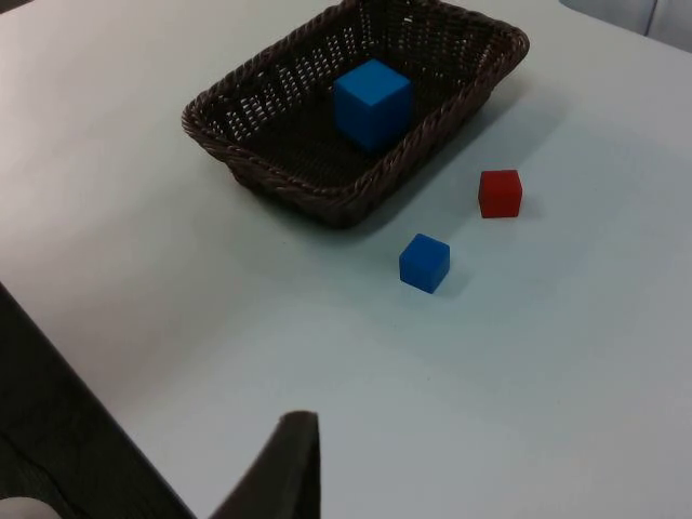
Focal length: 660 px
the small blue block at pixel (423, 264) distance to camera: 0.485 m
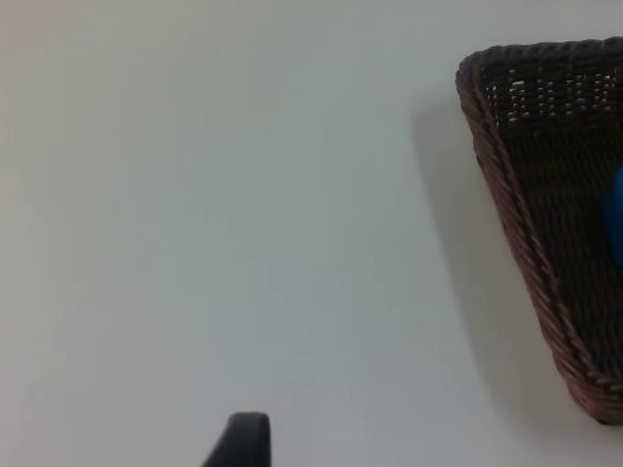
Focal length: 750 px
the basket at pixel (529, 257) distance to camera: 0.424 m
